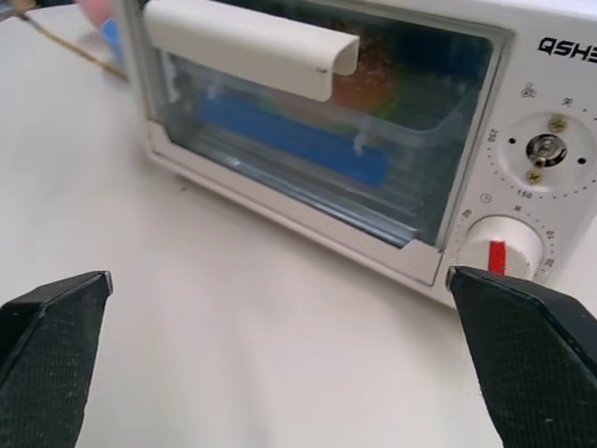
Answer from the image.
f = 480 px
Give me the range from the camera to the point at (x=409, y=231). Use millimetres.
It's roughly 311 mm from the lens.
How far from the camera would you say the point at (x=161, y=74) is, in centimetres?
37 cm.
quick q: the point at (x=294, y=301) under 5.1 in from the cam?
no
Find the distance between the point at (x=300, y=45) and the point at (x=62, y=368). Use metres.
The distance is about 0.19 m.
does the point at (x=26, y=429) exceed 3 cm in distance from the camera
yes
